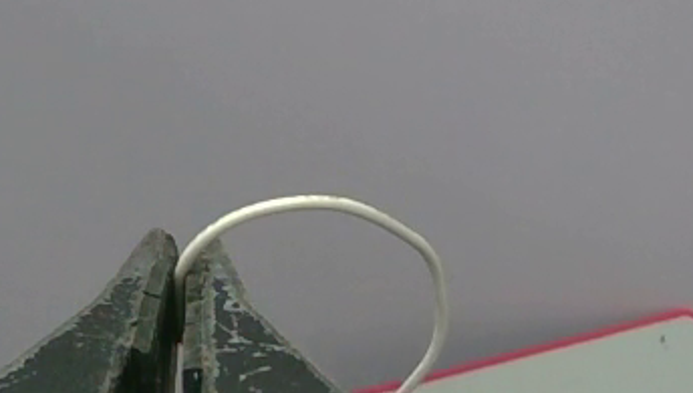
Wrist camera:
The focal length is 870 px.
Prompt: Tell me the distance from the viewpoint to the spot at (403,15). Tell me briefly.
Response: The spot at (403,15) sits 23.2in from the camera.

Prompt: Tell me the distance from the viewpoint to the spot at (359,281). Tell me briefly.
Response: The spot at (359,281) sits 26.9in from the camera.

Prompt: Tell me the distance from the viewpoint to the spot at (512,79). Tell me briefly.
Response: The spot at (512,79) sits 25.2in from the camera.

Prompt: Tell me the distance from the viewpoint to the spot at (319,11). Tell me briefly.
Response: The spot at (319,11) sits 22.5in from the camera.

